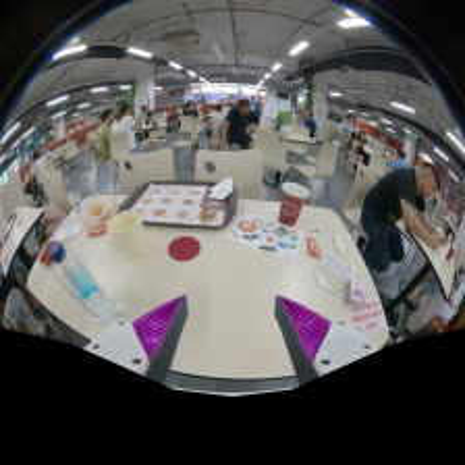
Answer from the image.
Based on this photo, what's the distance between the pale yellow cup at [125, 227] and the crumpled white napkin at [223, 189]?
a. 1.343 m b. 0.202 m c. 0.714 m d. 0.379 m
d. 0.379 m
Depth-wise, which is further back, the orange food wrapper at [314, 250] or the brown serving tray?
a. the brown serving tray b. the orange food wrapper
a. the brown serving tray
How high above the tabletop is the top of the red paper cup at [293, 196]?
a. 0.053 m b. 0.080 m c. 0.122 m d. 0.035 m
c. 0.122 m
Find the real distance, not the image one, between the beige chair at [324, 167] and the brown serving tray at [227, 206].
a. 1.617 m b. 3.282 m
a. 1.617 m
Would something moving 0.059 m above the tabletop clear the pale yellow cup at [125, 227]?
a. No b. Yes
a. No
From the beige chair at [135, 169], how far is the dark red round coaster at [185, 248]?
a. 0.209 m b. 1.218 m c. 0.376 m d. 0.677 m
d. 0.677 m
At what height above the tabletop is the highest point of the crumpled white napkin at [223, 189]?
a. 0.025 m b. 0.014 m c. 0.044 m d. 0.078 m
c. 0.044 m
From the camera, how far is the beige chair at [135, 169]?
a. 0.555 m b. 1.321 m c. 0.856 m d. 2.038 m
c. 0.856 m
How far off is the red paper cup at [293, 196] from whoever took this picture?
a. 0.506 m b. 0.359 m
a. 0.506 m
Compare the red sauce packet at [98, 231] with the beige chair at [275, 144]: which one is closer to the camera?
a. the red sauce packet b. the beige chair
a. the red sauce packet
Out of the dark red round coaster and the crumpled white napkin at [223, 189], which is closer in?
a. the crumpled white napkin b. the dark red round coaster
b. the dark red round coaster
